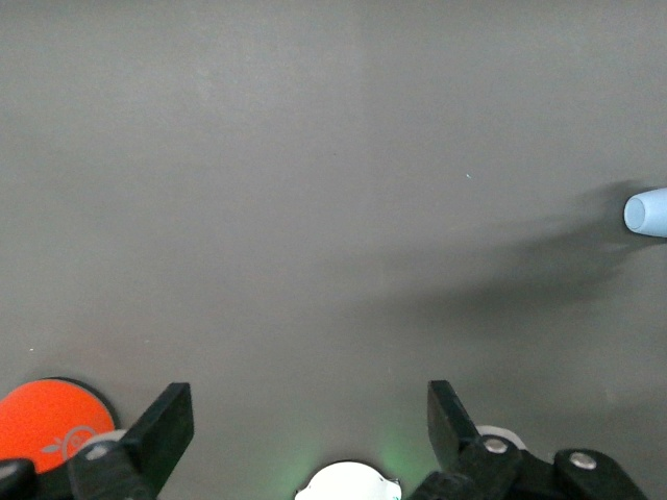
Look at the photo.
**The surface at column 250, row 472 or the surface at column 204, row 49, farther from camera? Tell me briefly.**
It would be the surface at column 250, row 472.

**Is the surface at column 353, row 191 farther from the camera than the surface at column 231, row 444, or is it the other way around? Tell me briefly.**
The surface at column 231, row 444 is farther.

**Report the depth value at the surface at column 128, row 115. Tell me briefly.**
About 21.5 inches from the camera.

